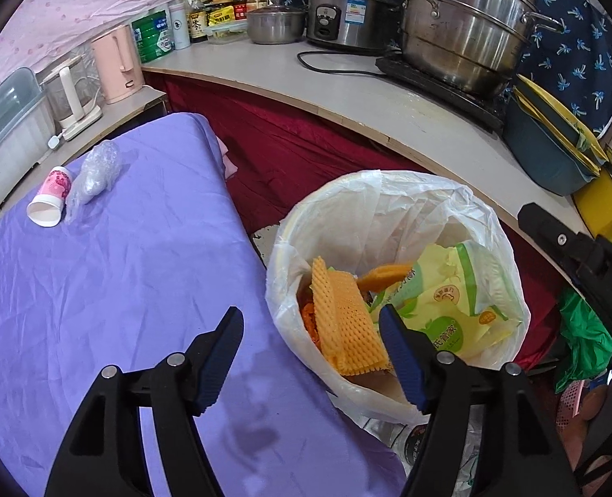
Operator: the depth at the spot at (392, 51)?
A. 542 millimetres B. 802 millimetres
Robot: A
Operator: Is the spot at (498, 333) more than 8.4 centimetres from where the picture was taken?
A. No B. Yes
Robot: B
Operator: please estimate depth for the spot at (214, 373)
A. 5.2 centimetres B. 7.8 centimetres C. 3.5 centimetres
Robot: B
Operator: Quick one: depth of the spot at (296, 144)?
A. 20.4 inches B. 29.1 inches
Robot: A
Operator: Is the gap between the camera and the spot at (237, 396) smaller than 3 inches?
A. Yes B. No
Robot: B
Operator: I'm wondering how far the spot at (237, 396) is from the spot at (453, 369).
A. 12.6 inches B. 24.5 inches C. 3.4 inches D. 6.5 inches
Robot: D
